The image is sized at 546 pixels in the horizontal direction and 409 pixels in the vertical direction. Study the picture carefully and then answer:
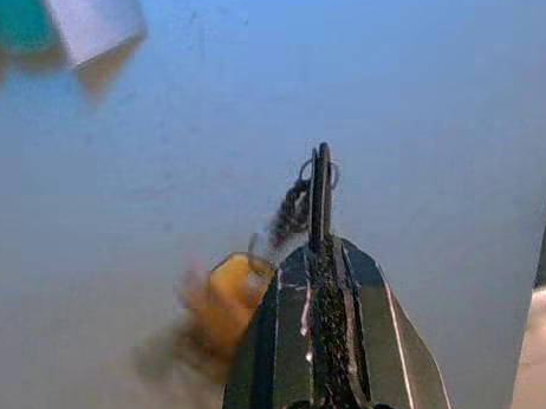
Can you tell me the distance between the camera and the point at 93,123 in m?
0.268

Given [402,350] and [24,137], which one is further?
[24,137]

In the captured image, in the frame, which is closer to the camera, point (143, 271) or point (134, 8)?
point (134, 8)

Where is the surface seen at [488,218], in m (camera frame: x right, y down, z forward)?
(0.172, 0.010, 0.392)

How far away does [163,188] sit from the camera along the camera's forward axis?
29.9cm

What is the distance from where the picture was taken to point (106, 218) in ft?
0.974

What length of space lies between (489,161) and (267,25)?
0.203 meters

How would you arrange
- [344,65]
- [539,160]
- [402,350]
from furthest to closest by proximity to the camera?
[539,160] → [344,65] → [402,350]

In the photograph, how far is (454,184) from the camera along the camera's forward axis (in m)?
0.366

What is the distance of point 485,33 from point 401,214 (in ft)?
0.447

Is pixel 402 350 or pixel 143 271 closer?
pixel 402 350

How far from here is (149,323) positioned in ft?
1.115

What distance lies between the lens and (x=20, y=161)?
266mm

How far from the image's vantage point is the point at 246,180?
31.2cm

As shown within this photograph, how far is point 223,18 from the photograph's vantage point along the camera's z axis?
0.860 feet

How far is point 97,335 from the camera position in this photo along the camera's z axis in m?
0.333

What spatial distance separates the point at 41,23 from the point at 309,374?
0.715 feet

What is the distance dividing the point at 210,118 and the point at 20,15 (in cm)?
11.4

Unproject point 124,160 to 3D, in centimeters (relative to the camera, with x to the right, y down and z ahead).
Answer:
(-8.9, -2.7, 28.3)

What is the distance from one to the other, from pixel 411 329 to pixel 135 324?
288 millimetres

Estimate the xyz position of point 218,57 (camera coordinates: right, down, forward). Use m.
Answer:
(-0.032, -0.085, 0.271)

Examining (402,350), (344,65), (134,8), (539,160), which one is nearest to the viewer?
(402,350)

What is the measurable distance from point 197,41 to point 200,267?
0.493ft
